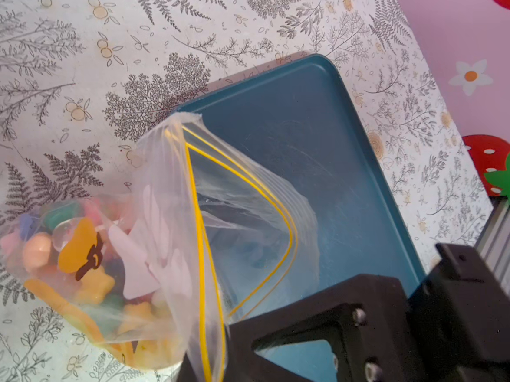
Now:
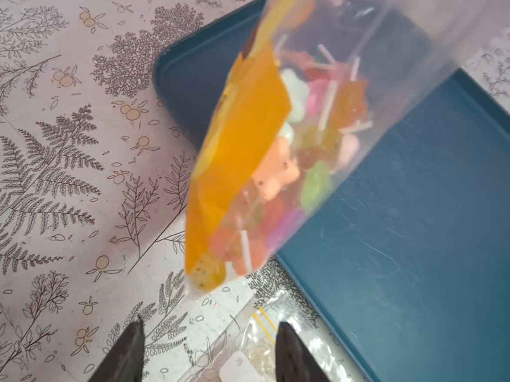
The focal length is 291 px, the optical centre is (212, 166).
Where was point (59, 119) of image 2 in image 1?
[67, 155]
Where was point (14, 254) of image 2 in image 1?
[15, 286]
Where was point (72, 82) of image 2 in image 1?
[83, 117]
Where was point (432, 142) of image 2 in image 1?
[351, 223]
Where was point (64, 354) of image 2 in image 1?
[56, 377]
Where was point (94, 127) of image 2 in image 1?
[100, 169]
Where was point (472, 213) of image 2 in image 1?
hidden
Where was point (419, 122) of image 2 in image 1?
[347, 207]
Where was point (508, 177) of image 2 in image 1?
[387, 256]
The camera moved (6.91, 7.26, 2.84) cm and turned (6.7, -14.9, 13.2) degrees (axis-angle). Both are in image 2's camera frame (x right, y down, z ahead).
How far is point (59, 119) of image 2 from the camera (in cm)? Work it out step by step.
Same point in image 1: (67, 155)
Lens distortion: small
With the camera's turn undone = (67, 155) rotated by (-6.7, 14.9, -13.2) degrees = (156, 211)
Shift in x = 156 - 59 = 97 px
Pixels from centre = 156 - 212 = -56 px
Depth = (focal length * move right - pixels from centre * move ahead) / shift = (291 * 6.91 - (-56) * 2.84) / 97 = (2010.81 - (-159.04)) / 97 = 2169.85 / 97 = 22.4 cm
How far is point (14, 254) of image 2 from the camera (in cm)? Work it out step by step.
Same point in image 1: (15, 286)
Lens distortion: small, but non-square pixels can throw off triangulation
Depth by eye: about 18.7 cm
